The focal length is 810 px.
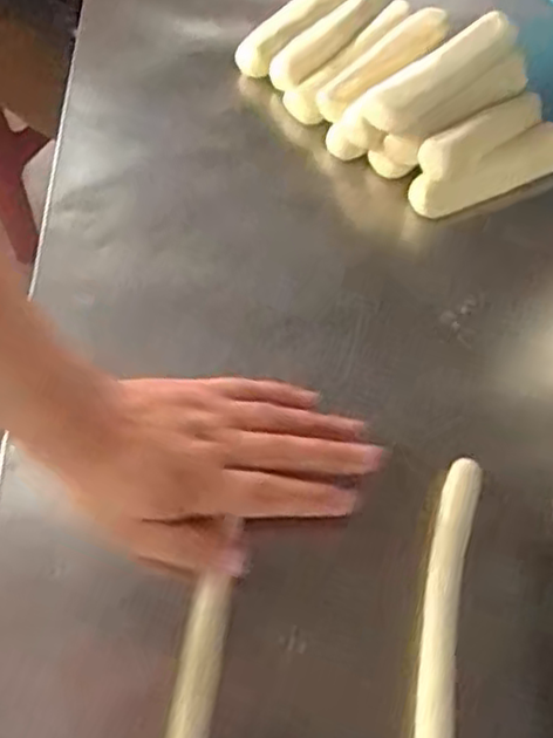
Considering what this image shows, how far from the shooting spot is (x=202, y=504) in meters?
0.453

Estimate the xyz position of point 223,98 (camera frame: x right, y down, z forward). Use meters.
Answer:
(-0.043, -0.219, 0.642)

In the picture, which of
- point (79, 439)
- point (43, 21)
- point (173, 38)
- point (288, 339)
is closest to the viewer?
point (79, 439)

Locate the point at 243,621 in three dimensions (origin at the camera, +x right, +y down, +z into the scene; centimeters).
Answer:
(-1.9, 14.4, 48.2)

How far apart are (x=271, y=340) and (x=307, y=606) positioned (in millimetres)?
174

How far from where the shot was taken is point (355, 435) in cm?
48.5

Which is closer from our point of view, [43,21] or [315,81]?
[315,81]

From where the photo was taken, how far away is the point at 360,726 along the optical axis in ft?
1.508

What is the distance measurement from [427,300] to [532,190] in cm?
12.8

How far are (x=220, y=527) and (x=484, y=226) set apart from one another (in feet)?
0.961

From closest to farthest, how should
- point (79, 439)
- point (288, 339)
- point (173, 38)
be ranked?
1. point (79, 439)
2. point (288, 339)
3. point (173, 38)

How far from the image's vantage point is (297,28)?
1.952ft

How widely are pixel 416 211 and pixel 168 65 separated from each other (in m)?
0.257

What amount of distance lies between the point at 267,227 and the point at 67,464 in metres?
0.247

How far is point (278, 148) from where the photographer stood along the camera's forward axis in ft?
2.058

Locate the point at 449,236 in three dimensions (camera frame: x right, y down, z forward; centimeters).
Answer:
(12.6, -9.8, 58.5)

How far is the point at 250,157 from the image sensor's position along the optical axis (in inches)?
24.64

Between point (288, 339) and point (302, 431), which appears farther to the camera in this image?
point (288, 339)

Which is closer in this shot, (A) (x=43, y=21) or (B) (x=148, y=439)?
(B) (x=148, y=439)

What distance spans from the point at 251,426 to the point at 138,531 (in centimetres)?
8.5

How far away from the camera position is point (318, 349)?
21.71 inches

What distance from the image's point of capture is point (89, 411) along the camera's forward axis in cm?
45.6

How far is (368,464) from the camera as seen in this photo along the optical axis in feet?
1.561
